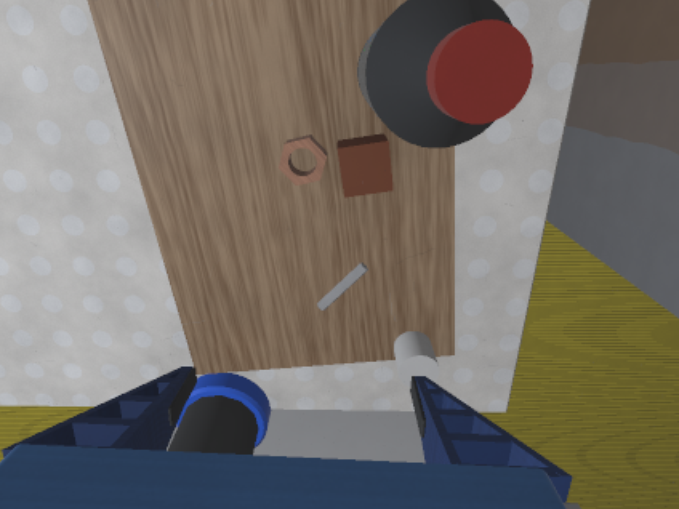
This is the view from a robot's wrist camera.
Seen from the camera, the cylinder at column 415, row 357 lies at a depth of 35.5 cm.
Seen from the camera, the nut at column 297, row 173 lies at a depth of 31.4 cm.
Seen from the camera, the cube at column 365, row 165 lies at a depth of 29.0 cm.
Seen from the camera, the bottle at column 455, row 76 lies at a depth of 13.0 cm.
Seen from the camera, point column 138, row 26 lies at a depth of 28.5 cm.
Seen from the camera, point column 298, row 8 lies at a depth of 28.1 cm.
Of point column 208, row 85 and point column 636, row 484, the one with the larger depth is point column 636, row 484.
